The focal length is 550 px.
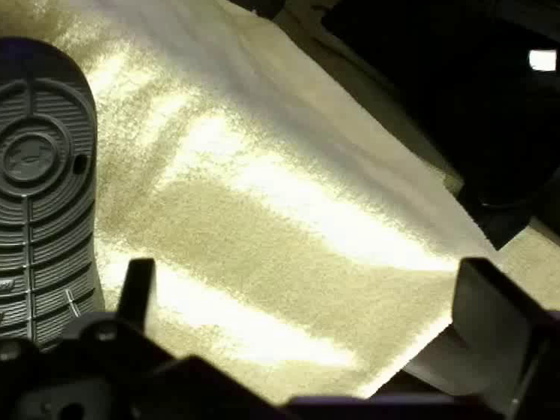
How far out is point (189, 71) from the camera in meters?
0.32

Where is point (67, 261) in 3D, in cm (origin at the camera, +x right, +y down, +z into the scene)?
(-12.2, 3.0, 30.4)

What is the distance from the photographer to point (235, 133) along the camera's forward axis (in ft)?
1.12

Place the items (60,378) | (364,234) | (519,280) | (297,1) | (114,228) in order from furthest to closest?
(297,1) > (519,280) > (364,234) > (114,228) > (60,378)

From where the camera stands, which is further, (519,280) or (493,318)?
(519,280)

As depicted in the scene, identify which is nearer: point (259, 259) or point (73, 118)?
point (73, 118)

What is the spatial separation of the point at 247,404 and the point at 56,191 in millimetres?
223

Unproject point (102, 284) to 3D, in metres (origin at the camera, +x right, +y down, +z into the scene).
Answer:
(-0.123, 0.052, 0.370)

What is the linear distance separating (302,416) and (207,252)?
11.58 inches

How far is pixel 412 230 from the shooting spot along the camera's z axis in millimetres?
414

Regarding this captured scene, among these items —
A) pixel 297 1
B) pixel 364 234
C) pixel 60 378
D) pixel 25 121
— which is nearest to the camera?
pixel 60 378

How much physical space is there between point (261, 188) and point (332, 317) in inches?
5.21

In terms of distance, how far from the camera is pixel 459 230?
1.472 feet

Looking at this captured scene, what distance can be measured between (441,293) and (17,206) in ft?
1.06

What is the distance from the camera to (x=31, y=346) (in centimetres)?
10.4

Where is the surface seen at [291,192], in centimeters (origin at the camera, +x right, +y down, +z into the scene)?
(0.7, -1.1, 37.3)

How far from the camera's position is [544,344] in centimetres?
12.8

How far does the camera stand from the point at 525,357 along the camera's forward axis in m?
0.14

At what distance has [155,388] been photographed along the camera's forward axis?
8.8 centimetres

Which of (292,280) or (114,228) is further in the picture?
(292,280)

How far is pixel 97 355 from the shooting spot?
10.4 cm

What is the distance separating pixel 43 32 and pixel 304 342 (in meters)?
0.29

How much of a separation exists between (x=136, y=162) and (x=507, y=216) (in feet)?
2.20
